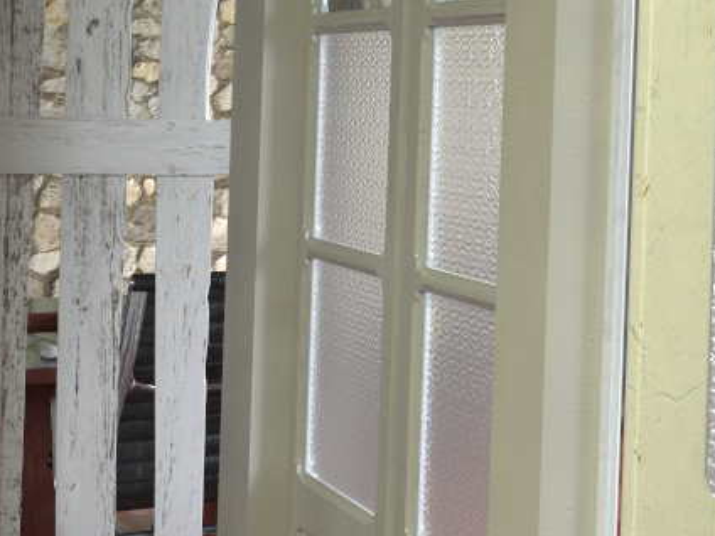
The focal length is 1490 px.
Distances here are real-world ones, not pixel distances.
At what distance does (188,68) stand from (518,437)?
1552 millimetres

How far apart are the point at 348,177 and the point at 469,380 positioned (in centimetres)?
58

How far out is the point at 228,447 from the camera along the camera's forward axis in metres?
3.09

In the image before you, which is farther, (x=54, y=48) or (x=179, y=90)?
(x=54, y=48)

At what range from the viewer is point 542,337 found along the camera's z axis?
6.31ft

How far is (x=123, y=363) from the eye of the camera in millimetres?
3666

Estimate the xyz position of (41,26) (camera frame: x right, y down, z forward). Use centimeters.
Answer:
(-65, -50, 314)

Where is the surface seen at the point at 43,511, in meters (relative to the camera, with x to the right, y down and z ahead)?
(-0.90, 0.70, 4.59)

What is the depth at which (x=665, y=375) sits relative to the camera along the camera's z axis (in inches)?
39.7

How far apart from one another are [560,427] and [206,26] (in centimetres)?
163

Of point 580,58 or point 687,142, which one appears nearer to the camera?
point 687,142

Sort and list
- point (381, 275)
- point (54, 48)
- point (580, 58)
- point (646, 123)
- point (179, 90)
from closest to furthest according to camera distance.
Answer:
point (646, 123)
point (580, 58)
point (381, 275)
point (179, 90)
point (54, 48)

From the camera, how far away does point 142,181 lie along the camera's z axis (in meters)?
6.21

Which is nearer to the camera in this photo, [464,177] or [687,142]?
[687,142]

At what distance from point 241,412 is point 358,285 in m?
0.44

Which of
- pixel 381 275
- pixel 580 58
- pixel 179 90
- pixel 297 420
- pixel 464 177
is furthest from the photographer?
pixel 179 90

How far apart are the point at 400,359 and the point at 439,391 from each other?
0.41 feet

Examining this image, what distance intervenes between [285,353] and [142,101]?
11.1 ft

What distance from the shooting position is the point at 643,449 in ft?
3.31

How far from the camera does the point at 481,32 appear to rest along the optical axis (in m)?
2.26

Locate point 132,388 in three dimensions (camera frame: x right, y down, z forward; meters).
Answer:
(-0.53, 0.28, 3.70)

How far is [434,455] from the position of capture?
2.44 meters

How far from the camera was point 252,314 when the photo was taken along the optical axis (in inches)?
116
